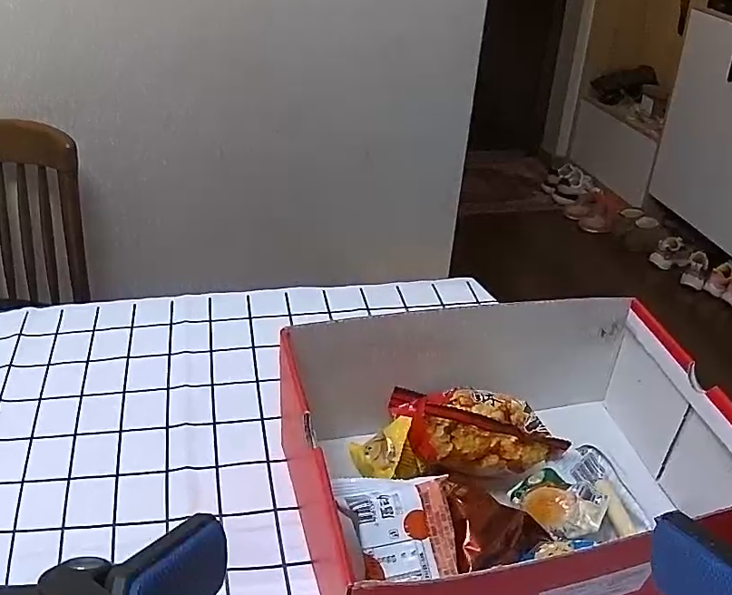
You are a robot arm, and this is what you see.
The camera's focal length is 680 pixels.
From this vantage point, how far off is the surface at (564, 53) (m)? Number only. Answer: 2.967
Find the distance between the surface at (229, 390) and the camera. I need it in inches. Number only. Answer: 21.9
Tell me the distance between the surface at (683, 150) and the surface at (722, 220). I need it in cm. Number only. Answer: 32.9
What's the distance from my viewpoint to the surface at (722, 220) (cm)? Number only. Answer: 217.9
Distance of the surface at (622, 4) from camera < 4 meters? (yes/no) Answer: yes
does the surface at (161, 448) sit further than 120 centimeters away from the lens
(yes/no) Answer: no
